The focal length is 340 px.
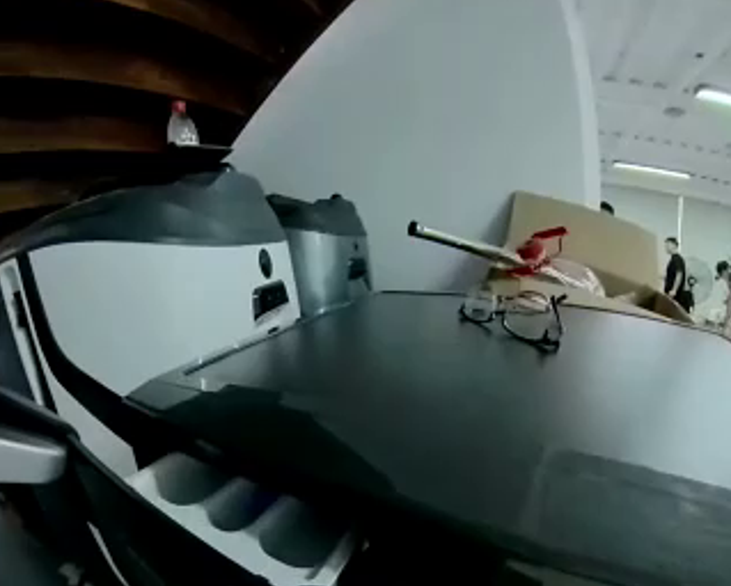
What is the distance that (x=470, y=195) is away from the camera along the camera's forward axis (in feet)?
4.85

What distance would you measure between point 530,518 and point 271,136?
179.8cm

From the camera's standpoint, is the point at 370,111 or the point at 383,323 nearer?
the point at 383,323

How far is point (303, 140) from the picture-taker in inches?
63.00

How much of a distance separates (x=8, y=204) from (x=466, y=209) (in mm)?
1765

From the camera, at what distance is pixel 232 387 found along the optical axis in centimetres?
21.5

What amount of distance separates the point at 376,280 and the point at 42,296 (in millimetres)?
1345

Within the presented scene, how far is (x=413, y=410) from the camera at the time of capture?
0.16 meters

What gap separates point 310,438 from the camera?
14.1 cm

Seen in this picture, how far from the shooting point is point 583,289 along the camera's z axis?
0.79 meters

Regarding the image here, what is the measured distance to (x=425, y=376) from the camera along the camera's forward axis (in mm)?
208

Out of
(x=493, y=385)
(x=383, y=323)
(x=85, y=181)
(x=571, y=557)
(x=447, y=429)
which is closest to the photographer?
(x=571, y=557)

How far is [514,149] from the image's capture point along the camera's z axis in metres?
1.41

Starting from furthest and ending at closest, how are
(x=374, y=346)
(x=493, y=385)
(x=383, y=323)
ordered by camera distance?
(x=383, y=323) > (x=374, y=346) > (x=493, y=385)

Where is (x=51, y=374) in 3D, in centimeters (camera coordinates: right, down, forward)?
(-50.1, 9.5, 40.6)

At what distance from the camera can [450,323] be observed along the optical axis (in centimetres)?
37.6

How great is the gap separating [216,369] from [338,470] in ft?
0.57

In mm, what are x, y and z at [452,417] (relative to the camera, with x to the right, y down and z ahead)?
(43, 56, 159)

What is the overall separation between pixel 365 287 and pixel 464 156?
2.171 ft

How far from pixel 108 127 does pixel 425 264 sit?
1385mm

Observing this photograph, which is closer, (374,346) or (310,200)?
(374,346)

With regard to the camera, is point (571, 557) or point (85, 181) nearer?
point (571, 557)

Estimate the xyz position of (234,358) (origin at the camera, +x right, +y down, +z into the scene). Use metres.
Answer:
(-0.112, 0.053, 0.283)
